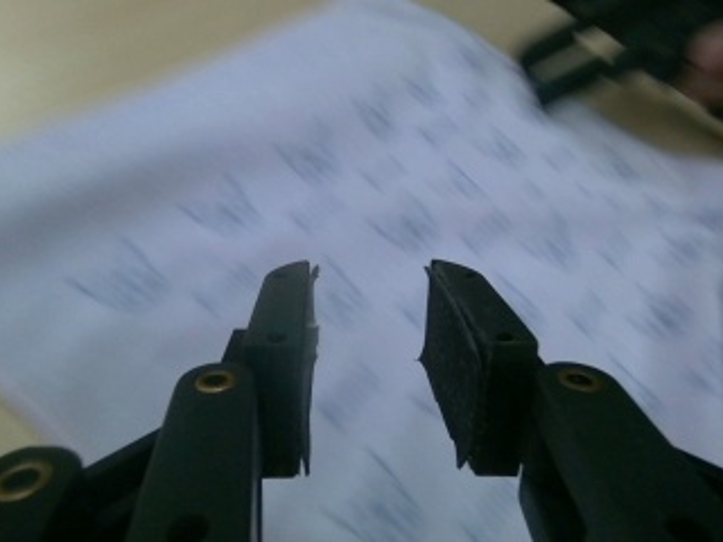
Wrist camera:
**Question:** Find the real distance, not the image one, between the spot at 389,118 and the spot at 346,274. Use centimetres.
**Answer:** Around 11.4 centimetres.

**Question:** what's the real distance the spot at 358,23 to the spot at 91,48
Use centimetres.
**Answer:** They're about 16.7 centimetres apart.

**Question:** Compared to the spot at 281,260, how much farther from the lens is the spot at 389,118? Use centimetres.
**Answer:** 7.6 centimetres, approximately.

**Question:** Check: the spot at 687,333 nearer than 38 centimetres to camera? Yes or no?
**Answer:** yes

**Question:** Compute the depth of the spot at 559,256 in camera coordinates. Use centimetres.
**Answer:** Estimated at 25.7 centimetres.

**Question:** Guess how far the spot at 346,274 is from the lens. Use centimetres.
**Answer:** Roughly 20.9 centimetres.

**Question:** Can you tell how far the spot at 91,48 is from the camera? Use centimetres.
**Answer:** I'd estimate 23.8 centimetres.

